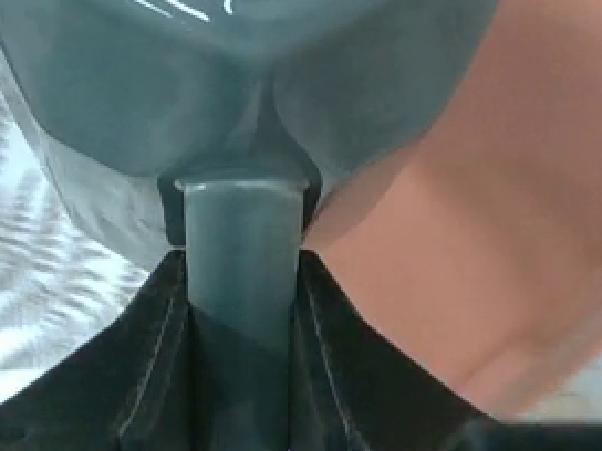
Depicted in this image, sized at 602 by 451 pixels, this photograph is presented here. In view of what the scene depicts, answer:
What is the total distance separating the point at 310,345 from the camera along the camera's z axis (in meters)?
0.10

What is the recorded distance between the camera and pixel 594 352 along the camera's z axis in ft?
0.83

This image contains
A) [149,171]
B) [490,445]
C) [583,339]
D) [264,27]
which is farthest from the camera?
[583,339]

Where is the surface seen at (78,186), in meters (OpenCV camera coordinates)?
(-0.033, -0.006, 0.126)

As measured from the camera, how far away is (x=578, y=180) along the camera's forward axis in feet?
0.80

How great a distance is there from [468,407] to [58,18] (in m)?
0.06

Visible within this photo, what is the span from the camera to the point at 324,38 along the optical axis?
0.09 metres

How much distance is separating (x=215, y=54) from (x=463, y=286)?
0.604 feet

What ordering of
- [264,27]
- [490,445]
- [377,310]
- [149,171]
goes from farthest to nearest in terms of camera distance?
[377,310]
[149,171]
[264,27]
[490,445]

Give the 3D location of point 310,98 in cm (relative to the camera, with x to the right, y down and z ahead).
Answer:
(0.1, -1.4, 9.5)

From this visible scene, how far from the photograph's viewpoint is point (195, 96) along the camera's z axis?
3.62 inches

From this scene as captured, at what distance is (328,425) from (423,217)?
0.19 m

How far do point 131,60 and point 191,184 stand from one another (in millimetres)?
21

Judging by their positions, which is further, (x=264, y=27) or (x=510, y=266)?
(x=510, y=266)

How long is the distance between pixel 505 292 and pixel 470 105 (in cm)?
5.6

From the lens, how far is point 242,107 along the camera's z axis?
93 millimetres

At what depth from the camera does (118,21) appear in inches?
3.38

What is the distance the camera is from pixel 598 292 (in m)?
0.22

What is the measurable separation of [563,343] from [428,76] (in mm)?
147

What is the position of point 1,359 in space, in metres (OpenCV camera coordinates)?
(-0.129, 0.057, 0.372)

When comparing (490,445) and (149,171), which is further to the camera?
(149,171)

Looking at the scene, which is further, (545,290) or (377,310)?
(377,310)

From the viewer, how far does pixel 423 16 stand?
0.09m
